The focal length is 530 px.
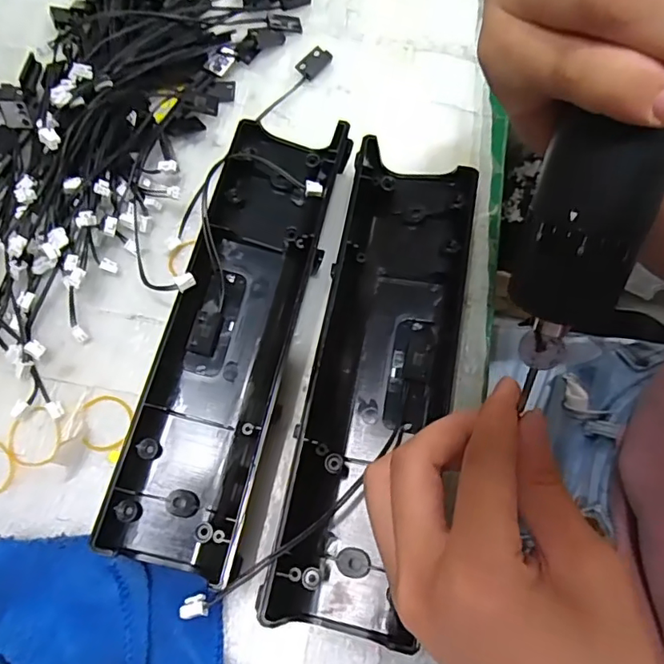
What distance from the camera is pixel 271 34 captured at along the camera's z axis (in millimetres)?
360

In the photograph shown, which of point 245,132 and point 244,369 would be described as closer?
point 244,369

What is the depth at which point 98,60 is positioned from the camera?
1.077 ft

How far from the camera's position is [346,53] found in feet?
1.178

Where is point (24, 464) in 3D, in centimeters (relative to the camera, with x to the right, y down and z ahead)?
(-15.9, 6.8, 27.1)

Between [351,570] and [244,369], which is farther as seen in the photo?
[244,369]

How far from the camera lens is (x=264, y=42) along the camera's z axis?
358 mm

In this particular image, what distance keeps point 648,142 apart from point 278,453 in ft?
0.683

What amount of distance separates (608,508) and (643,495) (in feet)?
0.236

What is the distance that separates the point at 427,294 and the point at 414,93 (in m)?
0.148

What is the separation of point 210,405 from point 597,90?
0.219 metres

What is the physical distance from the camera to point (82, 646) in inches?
9.48

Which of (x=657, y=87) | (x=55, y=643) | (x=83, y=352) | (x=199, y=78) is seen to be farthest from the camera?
(x=199, y=78)

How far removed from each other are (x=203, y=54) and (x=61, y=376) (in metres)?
0.225

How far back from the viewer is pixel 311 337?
0.955ft

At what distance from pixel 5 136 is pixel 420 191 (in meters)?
0.264

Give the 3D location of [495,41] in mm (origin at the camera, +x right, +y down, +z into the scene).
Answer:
(46, -83, 150)

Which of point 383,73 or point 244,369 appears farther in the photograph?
point 383,73

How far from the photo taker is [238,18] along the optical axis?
13.92 inches

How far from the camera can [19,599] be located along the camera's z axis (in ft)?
0.799

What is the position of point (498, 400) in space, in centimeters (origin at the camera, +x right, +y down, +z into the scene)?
(6.3, 2.6, 19.9)

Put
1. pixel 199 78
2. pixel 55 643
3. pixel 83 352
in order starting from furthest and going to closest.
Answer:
pixel 199 78 > pixel 83 352 > pixel 55 643

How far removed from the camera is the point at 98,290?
1.000 ft
